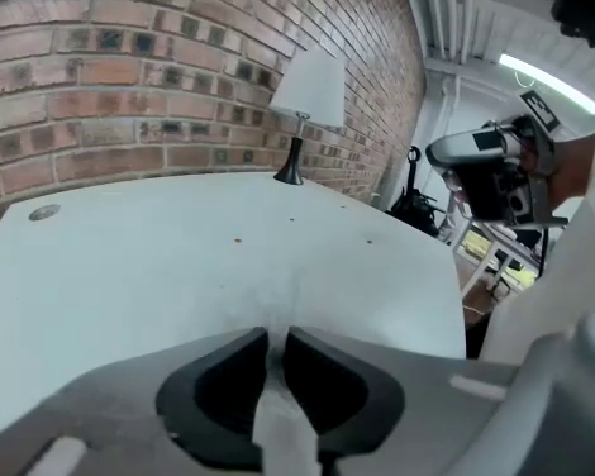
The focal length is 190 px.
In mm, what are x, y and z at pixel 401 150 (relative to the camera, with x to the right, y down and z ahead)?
(1447, -1173, 2353)

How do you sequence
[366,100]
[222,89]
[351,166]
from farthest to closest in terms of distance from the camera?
[351,166]
[366,100]
[222,89]

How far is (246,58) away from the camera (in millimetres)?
378

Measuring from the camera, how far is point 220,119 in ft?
1.39

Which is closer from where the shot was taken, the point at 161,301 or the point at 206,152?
the point at 161,301

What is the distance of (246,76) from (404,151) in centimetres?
287.0

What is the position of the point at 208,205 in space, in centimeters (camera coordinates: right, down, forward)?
(-15.4, -5.6, 30.6)

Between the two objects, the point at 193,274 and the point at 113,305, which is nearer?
the point at 113,305

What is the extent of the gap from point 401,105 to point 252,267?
2.21 m

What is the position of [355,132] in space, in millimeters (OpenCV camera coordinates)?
(358, -626, 1051)

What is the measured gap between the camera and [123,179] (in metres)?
0.30

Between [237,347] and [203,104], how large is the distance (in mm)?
511

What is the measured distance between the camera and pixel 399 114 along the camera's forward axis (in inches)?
63.45

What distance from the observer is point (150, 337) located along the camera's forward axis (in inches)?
4.20

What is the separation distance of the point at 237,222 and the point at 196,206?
3.22 inches

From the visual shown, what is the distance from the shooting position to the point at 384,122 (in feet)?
4.50

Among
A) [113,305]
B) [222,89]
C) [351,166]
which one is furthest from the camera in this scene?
[351,166]

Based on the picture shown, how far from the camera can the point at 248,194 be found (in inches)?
15.80

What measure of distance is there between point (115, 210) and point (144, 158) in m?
0.18

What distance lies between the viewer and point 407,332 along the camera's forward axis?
183mm

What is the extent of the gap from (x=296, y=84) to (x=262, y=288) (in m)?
0.48

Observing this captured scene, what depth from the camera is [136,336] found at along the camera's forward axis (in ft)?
0.34

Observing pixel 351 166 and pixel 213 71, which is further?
pixel 351 166
